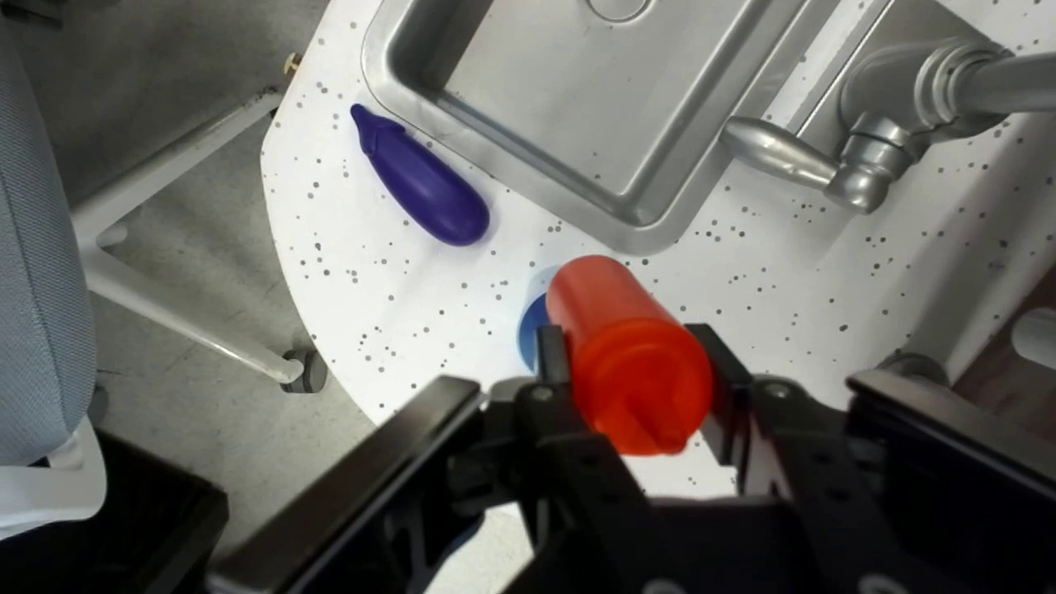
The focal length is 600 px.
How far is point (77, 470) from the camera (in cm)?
52.1
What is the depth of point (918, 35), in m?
0.26
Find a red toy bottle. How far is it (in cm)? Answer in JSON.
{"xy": [631, 362], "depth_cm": 14.0}
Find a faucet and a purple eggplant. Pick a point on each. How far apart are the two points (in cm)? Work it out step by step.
Faucet: at (899, 107), depth ≈ 24.2 cm
Purple eggplant: at (429, 186), depth ≈ 28.5 cm
Difference in the image plane ≈ 19.6 cm
Depth difference = 28.5 − 24.2 = 4.3 cm
Total distance = √(difference in the image plane² + depth difference²) = √(19.6² + 4.3²) = 20.1 cm
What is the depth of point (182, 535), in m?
0.83
